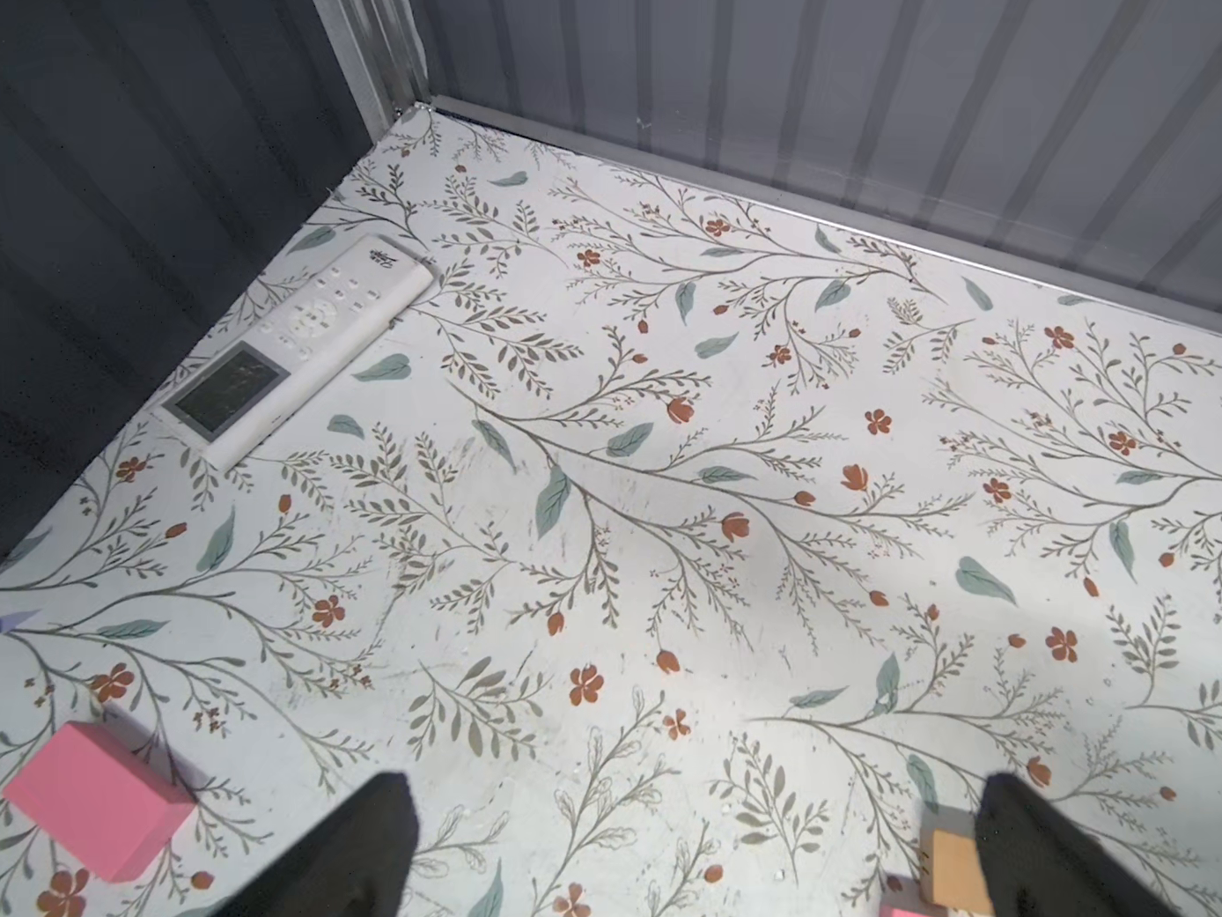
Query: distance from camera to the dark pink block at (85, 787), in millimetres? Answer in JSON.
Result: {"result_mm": 232}
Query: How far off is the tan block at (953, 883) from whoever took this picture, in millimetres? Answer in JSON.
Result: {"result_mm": 234}
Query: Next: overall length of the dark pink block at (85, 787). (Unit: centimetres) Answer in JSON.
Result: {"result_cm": 6.3}
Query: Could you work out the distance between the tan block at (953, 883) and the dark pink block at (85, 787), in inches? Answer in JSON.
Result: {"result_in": 13.5}
